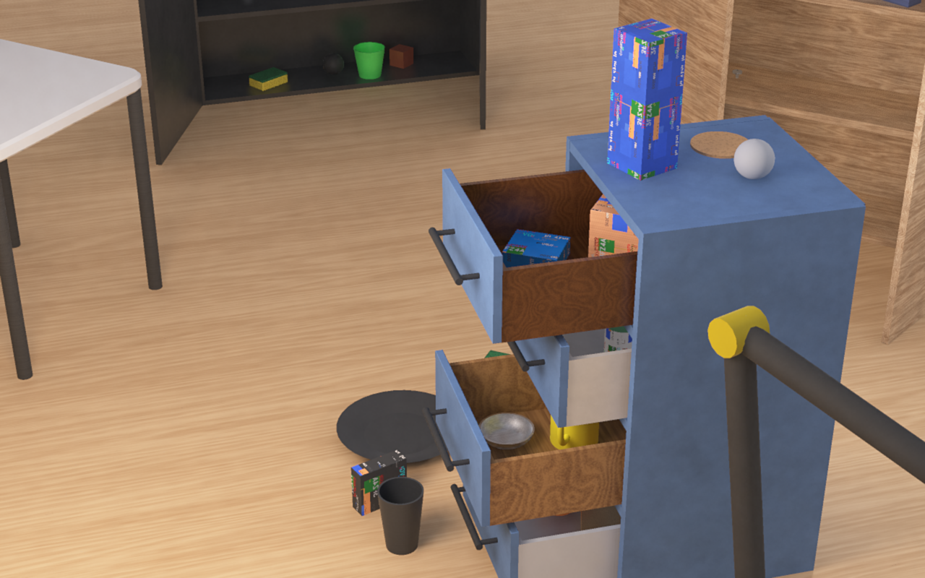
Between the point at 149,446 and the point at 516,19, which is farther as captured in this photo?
the point at 516,19

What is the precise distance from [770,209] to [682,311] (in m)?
0.177

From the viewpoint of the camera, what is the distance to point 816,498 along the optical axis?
2269mm

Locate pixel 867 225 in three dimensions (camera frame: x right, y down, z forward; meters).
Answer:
(0.875, -0.138, 3.312)

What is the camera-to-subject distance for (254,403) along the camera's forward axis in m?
2.741

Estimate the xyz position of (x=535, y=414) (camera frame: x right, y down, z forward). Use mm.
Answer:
(115, 197, 2409)

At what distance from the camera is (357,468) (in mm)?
2435

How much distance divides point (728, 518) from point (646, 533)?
0.127 meters

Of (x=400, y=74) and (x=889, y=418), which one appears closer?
(x=889, y=418)

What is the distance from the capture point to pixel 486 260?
1.993 metres

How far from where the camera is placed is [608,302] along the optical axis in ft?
6.681

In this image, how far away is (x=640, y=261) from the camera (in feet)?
6.535

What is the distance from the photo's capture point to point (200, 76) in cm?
389.7

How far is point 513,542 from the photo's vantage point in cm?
219.3

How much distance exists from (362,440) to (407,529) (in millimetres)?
318

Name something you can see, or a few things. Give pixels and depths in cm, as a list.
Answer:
- cup (401, 513): 232.2 cm

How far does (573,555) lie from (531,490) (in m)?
0.147

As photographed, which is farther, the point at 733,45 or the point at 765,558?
the point at 733,45
